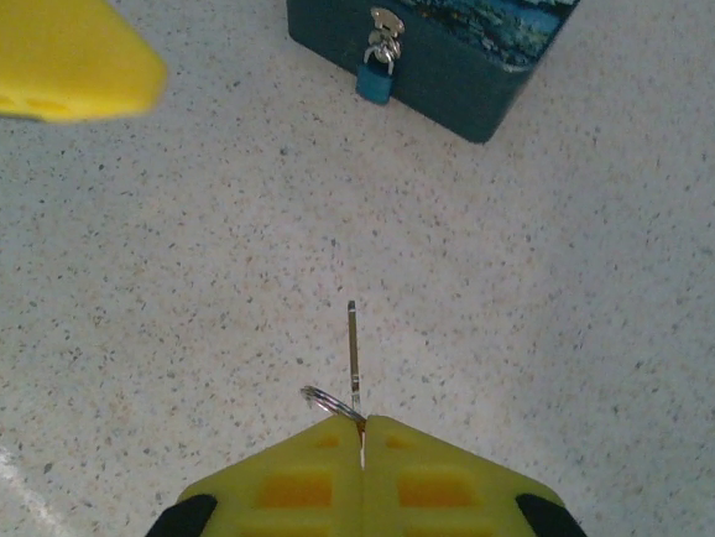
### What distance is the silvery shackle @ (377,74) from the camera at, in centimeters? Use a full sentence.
Seen from the camera, the silvery shackle @ (377,74) lies at a depth of 31 cm.

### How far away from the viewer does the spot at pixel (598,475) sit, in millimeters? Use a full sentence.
Seen from the camera, the spot at pixel (598,475) lies at a depth of 262 mm.

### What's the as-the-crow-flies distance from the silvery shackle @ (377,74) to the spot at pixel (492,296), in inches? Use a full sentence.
The straight-line distance between the silvery shackle @ (377,74) and the spot at pixel (492,296) is 6 in.

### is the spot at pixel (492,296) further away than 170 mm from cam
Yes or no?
Yes

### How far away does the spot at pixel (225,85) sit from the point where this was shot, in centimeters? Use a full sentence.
The depth of the spot at pixel (225,85) is 33 cm.

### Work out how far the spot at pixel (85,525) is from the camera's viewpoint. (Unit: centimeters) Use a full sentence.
The camera is separated from the spot at pixel (85,525) by 24 cm.

